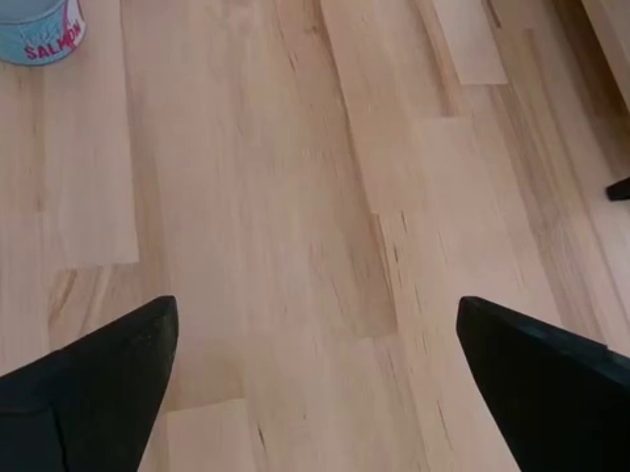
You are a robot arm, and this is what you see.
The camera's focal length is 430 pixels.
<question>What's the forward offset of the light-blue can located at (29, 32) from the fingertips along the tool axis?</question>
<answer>15.9 cm</answer>
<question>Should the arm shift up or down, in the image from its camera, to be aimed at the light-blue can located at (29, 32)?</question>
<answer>Up</answer>
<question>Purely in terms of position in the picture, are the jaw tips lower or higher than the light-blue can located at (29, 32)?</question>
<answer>Lower</answer>
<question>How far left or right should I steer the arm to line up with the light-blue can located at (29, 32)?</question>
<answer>Left 15.1 cm</answer>
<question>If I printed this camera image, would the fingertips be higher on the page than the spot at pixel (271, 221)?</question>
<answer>No</answer>
